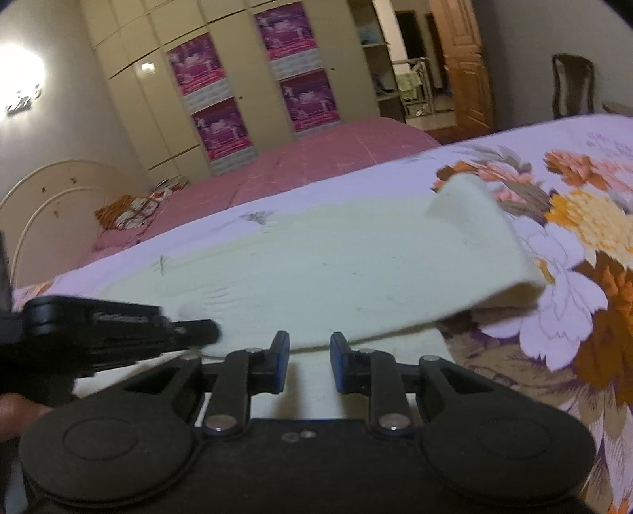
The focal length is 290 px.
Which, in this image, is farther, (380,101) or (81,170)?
(380,101)

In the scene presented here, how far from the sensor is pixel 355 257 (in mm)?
228

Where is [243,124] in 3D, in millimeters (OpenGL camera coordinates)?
(-546, 1184, -2127)

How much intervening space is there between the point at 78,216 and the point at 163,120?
1158mm

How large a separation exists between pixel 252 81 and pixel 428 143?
5.100 feet

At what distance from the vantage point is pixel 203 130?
2.101m

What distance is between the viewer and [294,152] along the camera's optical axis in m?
1.555

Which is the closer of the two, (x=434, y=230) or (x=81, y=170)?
(x=434, y=230)

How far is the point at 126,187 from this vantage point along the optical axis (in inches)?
71.75

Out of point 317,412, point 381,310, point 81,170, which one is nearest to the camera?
point 317,412

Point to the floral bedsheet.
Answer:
(574,245)

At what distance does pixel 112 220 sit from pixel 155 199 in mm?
357

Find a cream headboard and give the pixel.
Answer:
(48,198)

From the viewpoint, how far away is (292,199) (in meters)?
0.351

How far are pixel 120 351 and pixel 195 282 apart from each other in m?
0.132

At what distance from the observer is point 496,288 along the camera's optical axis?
0.153 m

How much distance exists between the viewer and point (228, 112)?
2.047m

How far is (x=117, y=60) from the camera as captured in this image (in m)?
1.548

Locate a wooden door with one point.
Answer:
(463,63)

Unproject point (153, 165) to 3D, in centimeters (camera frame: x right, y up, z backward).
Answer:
(-138.3, 92.3, -218.6)
